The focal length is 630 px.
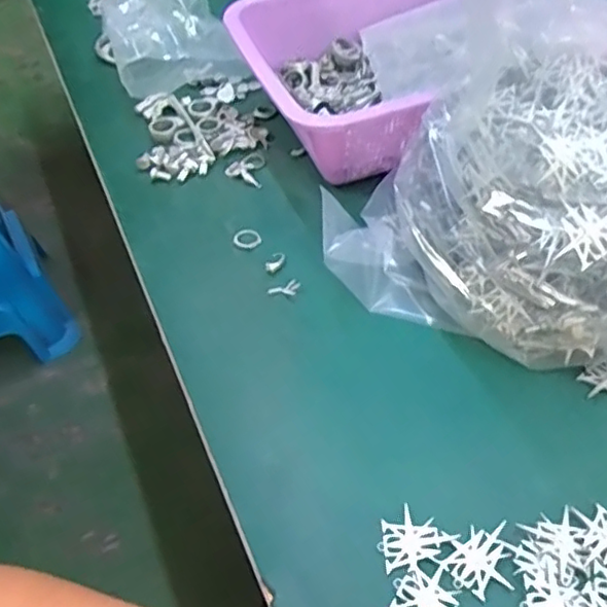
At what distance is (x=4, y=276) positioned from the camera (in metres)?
1.247

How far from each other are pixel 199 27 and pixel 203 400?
1.364 feet

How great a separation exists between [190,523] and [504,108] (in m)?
0.933

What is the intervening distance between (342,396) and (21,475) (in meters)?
0.998

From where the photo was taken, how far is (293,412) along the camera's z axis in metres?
0.391

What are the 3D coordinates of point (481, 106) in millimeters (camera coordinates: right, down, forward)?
(113, -124, 407)

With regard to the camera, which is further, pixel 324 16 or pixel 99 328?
pixel 99 328

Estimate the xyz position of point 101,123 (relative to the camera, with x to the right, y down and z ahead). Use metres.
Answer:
(-0.192, -0.170, 0.624)

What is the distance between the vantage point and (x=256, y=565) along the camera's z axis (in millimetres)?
326

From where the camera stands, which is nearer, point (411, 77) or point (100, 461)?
point (411, 77)

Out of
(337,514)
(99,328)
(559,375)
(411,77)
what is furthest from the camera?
(99,328)

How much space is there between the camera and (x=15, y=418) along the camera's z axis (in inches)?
50.21

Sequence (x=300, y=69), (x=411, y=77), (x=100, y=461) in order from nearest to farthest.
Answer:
1. (x=411, y=77)
2. (x=300, y=69)
3. (x=100, y=461)

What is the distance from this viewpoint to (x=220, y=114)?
0.605 m

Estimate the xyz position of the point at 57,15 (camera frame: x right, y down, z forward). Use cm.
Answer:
(-28.8, -33.6, 77.8)

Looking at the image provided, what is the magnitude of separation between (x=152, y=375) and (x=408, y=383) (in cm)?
93.2

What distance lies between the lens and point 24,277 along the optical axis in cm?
127.4

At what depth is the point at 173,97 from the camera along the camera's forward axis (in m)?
0.620

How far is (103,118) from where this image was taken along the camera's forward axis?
624 mm

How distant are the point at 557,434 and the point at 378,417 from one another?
106 mm

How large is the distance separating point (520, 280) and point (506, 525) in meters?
0.130

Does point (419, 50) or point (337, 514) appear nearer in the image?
point (337, 514)

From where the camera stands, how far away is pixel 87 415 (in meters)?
1.259
